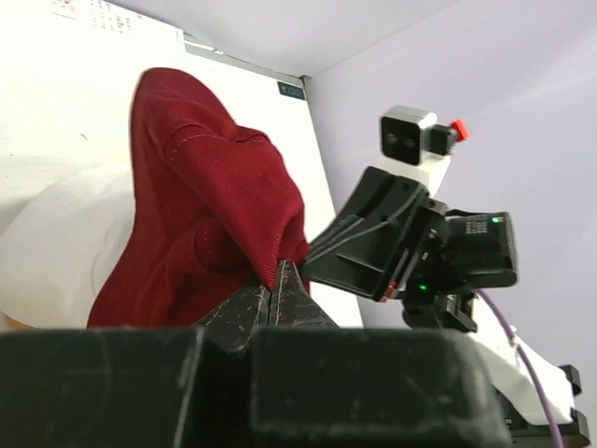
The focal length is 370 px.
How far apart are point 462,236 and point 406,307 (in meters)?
0.101

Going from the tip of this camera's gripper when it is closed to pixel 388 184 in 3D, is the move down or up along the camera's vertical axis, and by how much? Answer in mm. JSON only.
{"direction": "up", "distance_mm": 53}

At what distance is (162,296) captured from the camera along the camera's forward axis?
15.1 centimetres

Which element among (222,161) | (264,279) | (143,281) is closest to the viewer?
(264,279)

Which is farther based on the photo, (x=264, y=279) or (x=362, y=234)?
(x=362, y=234)

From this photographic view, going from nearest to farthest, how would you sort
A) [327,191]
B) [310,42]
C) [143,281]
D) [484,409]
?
[484,409] < [143,281] < [310,42] < [327,191]

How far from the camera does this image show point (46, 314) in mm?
305

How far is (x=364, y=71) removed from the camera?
0.921m

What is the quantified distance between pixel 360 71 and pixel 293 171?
329 mm

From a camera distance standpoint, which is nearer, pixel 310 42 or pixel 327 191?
pixel 310 42

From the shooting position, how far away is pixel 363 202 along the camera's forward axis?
11.79 inches

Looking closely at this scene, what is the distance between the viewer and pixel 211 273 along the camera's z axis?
0.454 ft

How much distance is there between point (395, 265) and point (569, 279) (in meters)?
0.643

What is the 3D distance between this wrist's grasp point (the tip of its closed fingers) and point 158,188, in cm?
6.0

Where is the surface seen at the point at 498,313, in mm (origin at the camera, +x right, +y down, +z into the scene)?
(246, 102, 432)

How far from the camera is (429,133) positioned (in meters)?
0.302

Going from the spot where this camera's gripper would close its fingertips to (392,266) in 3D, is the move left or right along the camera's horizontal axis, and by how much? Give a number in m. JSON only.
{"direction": "right", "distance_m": 0.087}

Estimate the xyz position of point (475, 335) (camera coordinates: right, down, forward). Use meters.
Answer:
(0.200, 0.118, 0.396)

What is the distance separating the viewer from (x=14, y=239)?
1.040ft

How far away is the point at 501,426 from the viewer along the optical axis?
0.030m

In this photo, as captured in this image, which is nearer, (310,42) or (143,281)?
(143,281)

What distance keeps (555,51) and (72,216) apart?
0.864 m

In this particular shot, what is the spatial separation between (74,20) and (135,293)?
530 millimetres

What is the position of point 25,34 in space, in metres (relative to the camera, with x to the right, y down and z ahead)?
(-0.334, -0.243, 0.455)

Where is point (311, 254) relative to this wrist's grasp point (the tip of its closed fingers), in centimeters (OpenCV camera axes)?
(1.9, 0.2, 10.7)

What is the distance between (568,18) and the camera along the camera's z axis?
683mm
